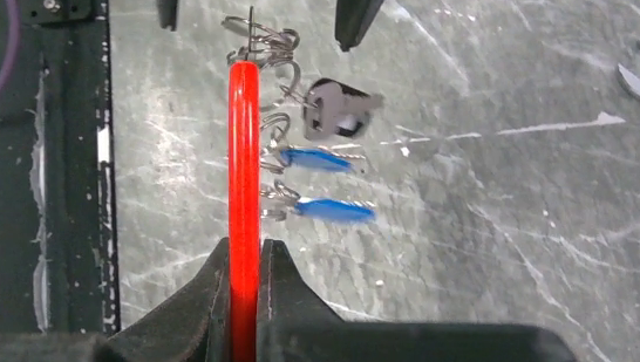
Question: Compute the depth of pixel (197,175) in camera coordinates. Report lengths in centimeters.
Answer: 43.9 cm

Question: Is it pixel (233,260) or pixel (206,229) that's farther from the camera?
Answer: pixel (206,229)

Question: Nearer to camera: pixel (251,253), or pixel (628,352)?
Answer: pixel (251,253)

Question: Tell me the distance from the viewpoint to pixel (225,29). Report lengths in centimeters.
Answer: 45.4 cm

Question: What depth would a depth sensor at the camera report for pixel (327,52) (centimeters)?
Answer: 44.8 cm

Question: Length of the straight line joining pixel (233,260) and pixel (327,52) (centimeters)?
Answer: 36.6 cm

